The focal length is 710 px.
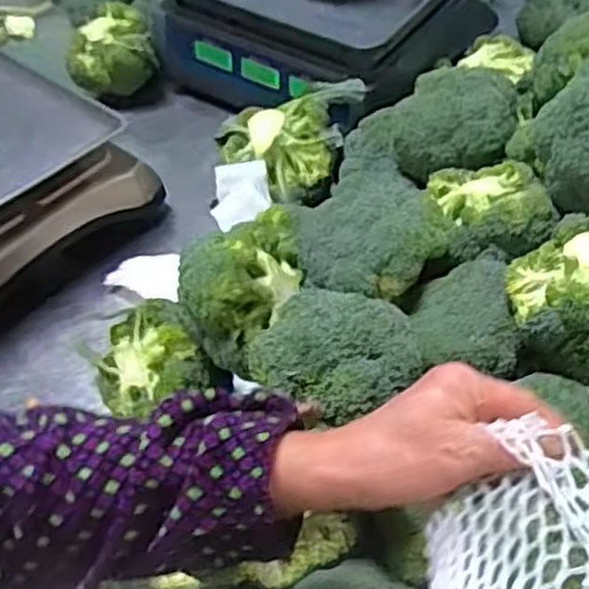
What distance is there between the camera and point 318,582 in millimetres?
484

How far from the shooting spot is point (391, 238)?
0.55 metres

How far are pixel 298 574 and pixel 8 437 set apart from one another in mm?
230

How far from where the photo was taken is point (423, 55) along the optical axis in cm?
88.6

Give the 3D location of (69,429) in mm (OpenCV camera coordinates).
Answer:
(-108, 70, 379)

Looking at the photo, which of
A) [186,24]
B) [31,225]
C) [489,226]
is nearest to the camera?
[489,226]

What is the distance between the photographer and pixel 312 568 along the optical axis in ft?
1.66

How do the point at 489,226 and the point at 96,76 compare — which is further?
the point at 96,76

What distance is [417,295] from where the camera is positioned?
56.4cm

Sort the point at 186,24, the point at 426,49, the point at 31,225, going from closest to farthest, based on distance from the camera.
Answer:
the point at 31,225 < the point at 426,49 < the point at 186,24

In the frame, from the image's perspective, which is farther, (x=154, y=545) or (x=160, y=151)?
(x=160, y=151)

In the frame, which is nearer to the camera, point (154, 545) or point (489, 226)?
point (154, 545)

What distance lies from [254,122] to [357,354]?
432 millimetres

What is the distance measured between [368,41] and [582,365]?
0.51m

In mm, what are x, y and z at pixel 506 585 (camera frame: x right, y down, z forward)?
(88, 122, 273)

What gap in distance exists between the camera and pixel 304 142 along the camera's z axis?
0.81 metres

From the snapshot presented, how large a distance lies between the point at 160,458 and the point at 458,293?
280mm

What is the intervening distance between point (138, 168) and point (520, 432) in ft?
2.01

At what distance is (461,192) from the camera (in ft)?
2.02

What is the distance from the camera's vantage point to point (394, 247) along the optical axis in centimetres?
54.1

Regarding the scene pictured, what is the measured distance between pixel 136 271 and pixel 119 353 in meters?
0.15

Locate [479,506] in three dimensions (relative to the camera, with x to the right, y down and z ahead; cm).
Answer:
(8.7, 10.0, 31.7)

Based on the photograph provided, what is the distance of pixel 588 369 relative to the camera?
0.46 m
